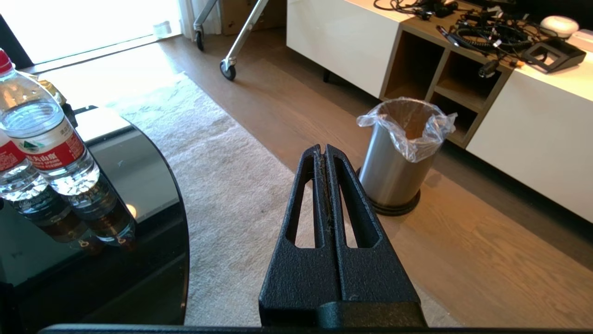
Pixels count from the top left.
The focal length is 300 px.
Between the spot at (x=244, y=153) and the spot at (x=230, y=109), the lens is nearest to the spot at (x=244, y=153).
From the viewpoint of this photo, the spot at (x=177, y=97) is 1.36 m away.
The z-distance from the camera to the spot at (x=74, y=73) is 1.48 m.
In camera coordinates, the spot at (x=535, y=203) has a depth of 1.01 m.
Depth-wise, the spot at (x=152, y=70) exceeds the spot at (x=354, y=61) by 0.28 m.
In the real scene, the spot at (x=177, y=97) and the spot at (x=74, y=73) are separated by 0.59 m, point to point.
